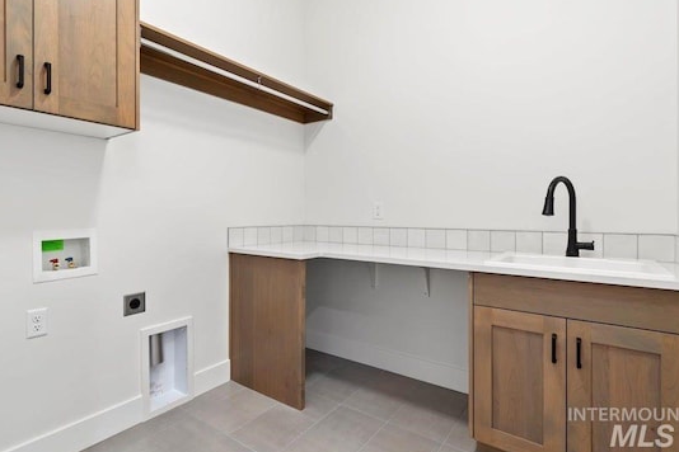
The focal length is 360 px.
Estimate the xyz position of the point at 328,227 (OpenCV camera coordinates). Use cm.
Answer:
(-9, 1, 275)

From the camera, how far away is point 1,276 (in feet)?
4.40

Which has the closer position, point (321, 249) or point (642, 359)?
point (642, 359)

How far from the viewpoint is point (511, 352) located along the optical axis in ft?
5.02

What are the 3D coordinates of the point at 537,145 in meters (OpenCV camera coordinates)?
(1.03, -0.43, 1.97)

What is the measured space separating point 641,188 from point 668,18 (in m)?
0.75

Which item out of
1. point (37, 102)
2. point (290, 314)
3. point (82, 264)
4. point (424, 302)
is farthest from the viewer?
point (424, 302)

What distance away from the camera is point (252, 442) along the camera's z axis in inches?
66.4

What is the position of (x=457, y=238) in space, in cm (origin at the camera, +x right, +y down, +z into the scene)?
(69, 7, 221)

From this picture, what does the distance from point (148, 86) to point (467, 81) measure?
178 cm

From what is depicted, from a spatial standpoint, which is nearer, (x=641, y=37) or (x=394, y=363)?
(x=641, y=37)

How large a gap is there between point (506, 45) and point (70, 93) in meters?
2.11

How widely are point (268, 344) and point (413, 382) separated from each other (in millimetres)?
963

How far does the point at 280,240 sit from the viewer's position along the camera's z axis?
8.61 ft

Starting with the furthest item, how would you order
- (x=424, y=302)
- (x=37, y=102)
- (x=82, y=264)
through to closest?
(x=424, y=302) > (x=82, y=264) > (x=37, y=102)

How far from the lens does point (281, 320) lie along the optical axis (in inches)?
79.6

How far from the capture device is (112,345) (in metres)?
1.70

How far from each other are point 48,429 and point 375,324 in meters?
1.84

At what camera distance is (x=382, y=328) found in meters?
2.56

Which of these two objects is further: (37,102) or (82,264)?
(82,264)

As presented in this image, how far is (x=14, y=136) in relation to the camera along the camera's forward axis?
1359 mm

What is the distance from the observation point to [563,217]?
192cm

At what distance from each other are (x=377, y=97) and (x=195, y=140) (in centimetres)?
124
